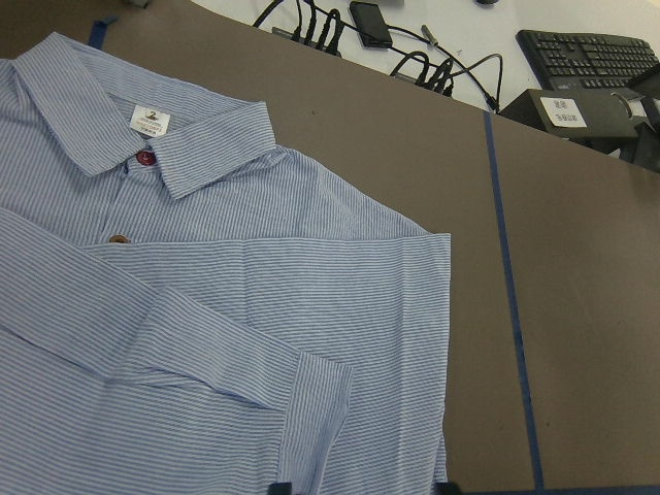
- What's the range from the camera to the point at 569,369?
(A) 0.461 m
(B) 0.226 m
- A
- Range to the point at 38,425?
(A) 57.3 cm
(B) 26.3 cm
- B
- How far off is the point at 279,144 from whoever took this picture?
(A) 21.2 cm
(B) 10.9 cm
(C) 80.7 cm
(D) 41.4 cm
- D
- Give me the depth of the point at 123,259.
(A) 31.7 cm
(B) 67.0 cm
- A
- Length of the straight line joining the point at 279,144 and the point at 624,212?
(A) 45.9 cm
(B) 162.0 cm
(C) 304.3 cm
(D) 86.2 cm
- A
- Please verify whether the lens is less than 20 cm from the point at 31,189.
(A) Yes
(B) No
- B
